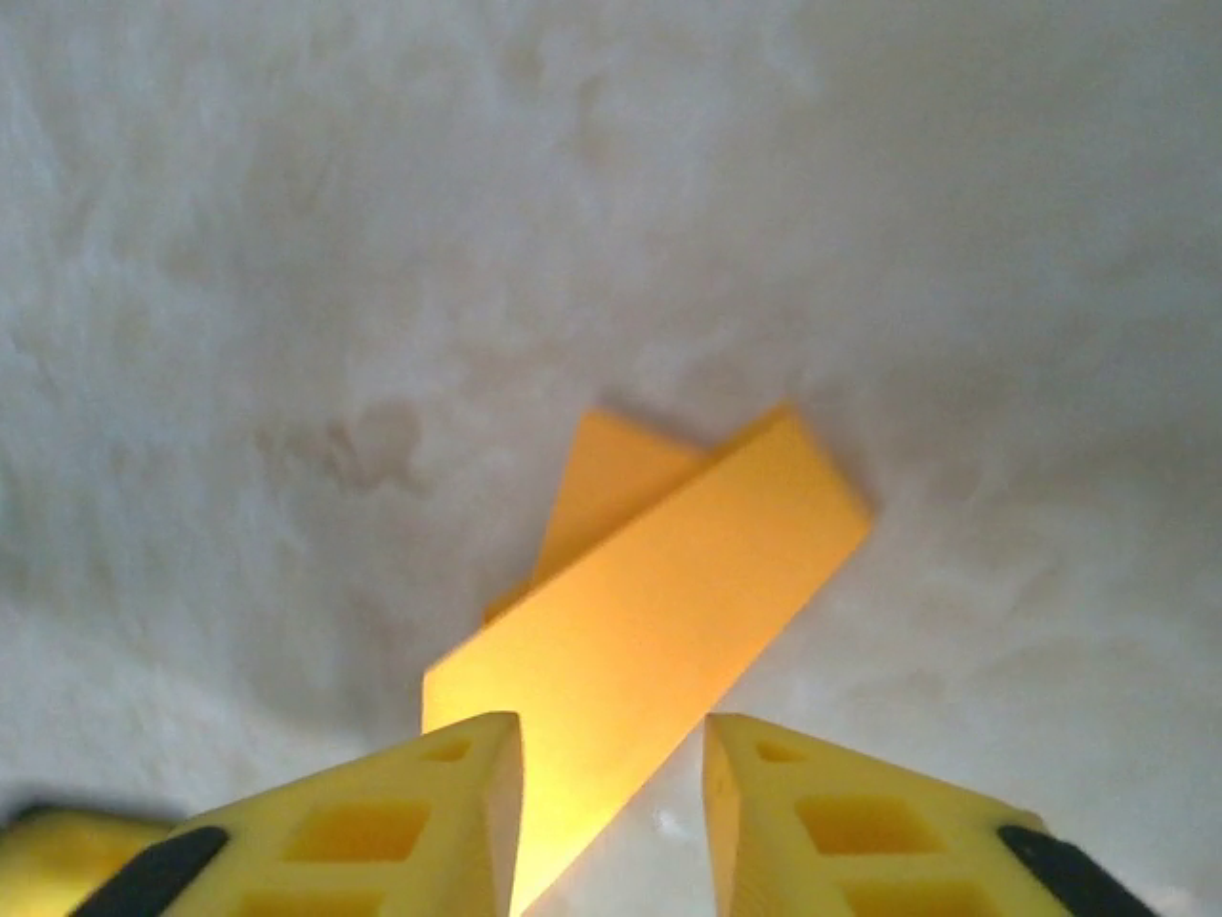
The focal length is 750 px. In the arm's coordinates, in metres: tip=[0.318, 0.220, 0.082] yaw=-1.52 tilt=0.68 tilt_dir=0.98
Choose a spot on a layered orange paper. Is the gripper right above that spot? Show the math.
Layered orange paper: pixel (680, 558)
Where the gripper would land: (806, 617)
Error right in the image ≈ -0.022 m
Error up in the image ≈ 0.012 m
Image right, in the arm's axes = (cos(yaw), sin(yaw)) = (cos(-1.52), sin(-1.52)) = (0.051, -0.999)
Image up, in the arm's axes = (-sin(yaw), cos(yaw)) = (0.999, 0.051)
Move = error right × image right + error up × image up = -0.022 × (0.051, -0.999) + 0.012 × (0.999, 0.051) = (0.011, 0.023) m
New position = tip + move = (0.318, 0.220) + (0.011, 0.023) = (0.329, 0.243) m
Distance to move = √(0.011² + 0.023²) = 0.025 m
Lined up (within 0.02 m)? 0.025 ≥ 0.02, so no
